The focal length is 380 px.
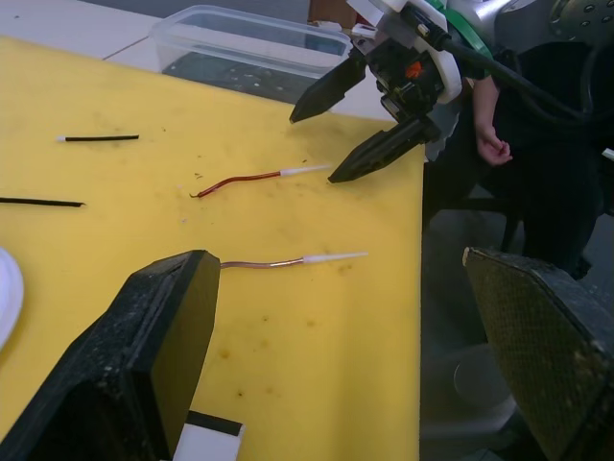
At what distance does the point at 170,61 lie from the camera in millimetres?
400

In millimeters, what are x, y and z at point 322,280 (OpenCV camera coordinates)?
(8, 29, 222)

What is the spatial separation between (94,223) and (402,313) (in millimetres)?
191

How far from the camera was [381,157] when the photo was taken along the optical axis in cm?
28.1

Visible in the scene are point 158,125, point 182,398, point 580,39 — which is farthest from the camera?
point 158,125

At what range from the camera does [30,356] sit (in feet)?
0.542

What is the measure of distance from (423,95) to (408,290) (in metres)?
0.132

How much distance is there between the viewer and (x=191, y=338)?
75 millimetres

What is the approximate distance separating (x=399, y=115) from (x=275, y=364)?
0.201 metres

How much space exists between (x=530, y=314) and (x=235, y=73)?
382 mm

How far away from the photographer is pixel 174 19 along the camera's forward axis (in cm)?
45.8

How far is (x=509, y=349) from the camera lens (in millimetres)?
79

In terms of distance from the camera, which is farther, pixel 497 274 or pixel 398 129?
pixel 398 129

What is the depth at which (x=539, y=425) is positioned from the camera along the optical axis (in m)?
0.069

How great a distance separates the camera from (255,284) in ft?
0.698

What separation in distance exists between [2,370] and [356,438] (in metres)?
0.154

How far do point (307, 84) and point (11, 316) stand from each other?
12.13 inches

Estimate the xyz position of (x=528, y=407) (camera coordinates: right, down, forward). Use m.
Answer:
(0.042, 0.034, 0.072)

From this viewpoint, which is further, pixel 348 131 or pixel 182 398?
pixel 348 131

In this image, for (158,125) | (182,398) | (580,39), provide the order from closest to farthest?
(182,398) → (580,39) → (158,125)

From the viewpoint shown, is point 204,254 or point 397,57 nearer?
point 204,254

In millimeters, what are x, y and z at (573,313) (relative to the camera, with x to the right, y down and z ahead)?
(44, 14, 63)

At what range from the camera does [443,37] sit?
216 mm
